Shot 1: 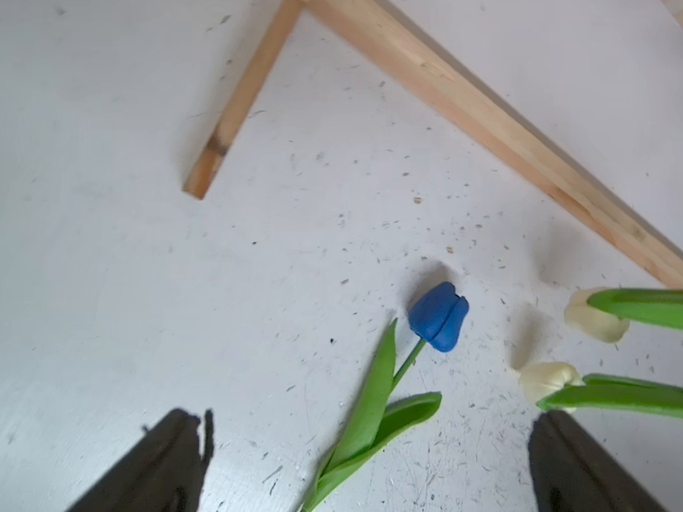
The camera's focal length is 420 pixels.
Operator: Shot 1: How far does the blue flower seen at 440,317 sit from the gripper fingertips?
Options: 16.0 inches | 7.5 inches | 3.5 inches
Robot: 7.5 inches
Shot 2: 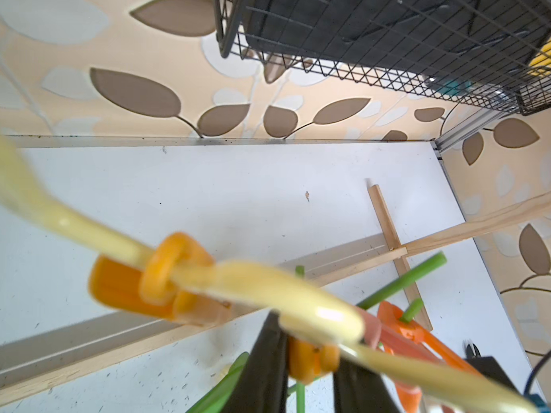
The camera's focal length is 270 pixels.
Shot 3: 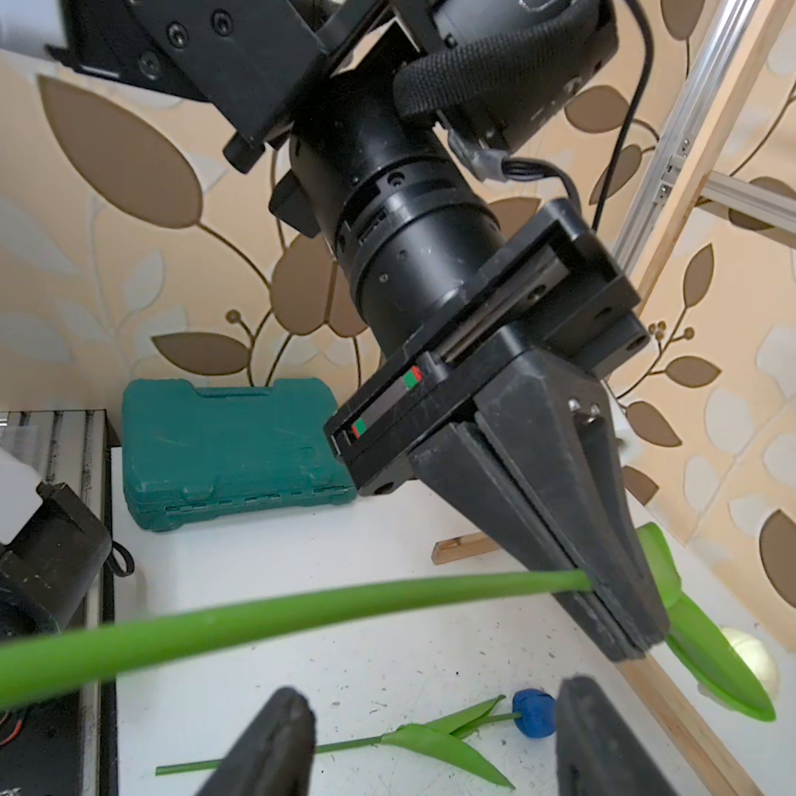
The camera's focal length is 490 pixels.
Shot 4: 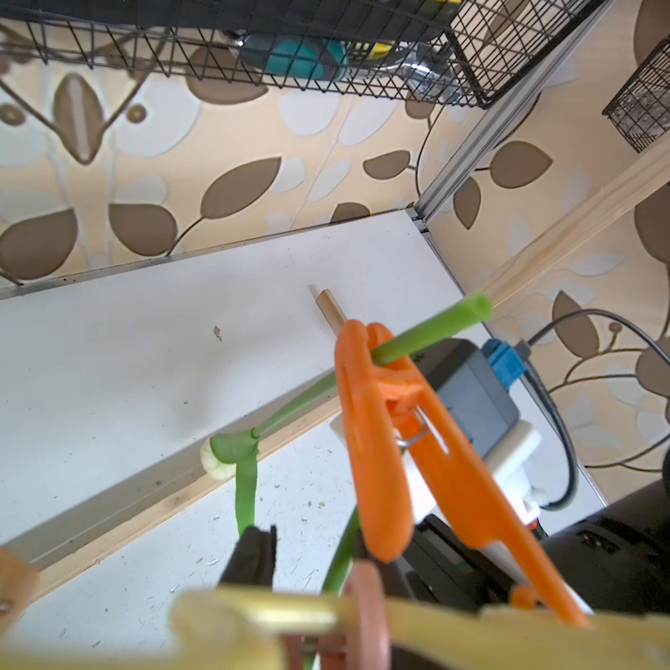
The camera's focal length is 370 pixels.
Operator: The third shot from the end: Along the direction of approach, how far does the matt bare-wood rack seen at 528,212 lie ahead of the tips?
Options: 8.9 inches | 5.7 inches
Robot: 8.9 inches
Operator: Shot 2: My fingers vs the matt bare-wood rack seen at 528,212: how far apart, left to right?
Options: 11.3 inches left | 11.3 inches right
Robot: 11.3 inches right
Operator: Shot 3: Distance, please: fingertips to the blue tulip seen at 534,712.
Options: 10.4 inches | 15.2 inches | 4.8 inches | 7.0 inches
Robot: 15.2 inches
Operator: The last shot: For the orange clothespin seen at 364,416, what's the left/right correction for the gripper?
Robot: 0.5 inches right
